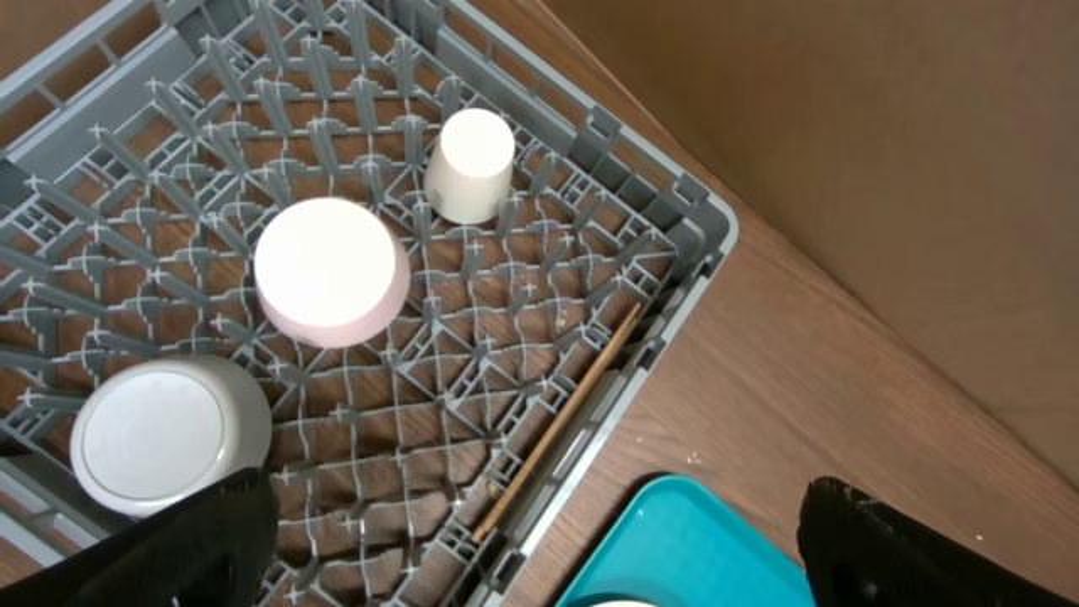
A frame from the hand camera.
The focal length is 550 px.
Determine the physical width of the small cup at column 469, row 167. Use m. It measures about 0.064 meters.
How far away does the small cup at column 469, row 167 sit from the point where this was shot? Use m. Looks like 0.418 meters.
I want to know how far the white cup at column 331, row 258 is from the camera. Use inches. It's about 15.8 inches away.
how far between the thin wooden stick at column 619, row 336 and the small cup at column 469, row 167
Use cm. Close to 20.5 centimeters.
